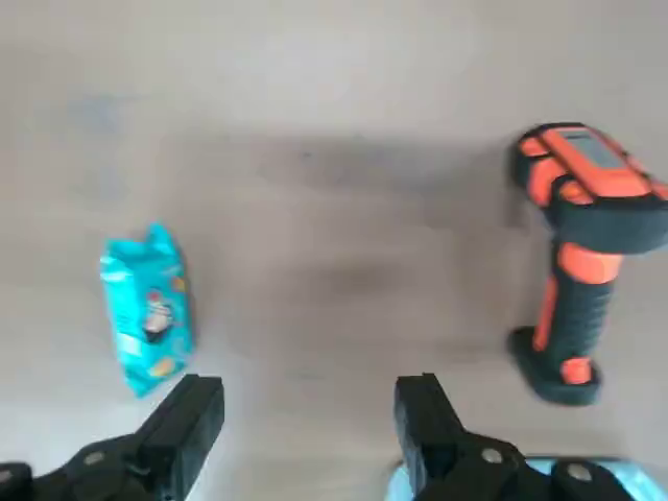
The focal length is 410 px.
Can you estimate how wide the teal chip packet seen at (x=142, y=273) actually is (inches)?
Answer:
Something like 2.2in.
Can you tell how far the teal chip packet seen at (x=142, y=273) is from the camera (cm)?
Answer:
About 28.7cm.
